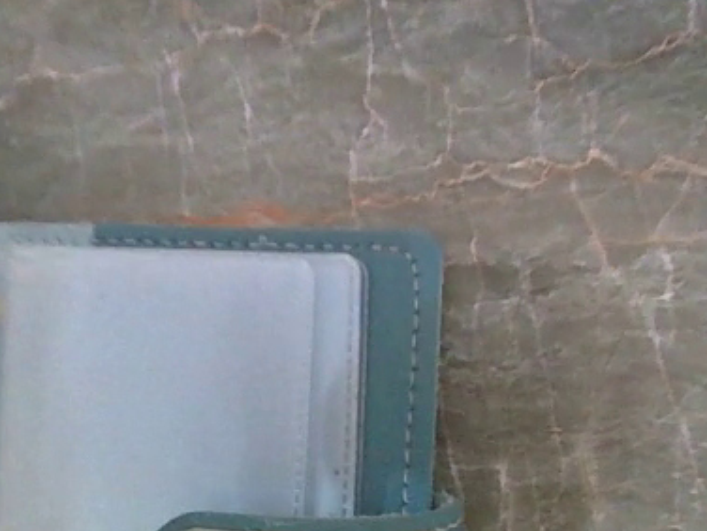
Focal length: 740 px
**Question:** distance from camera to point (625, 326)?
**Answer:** Roughly 11.5 centimetres

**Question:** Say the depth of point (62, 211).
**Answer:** Roughly 12.9 centimetres

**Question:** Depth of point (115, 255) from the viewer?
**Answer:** Roughly 12.1 centimetres

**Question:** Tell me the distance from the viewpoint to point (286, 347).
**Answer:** Roughly 11.6 centimetres

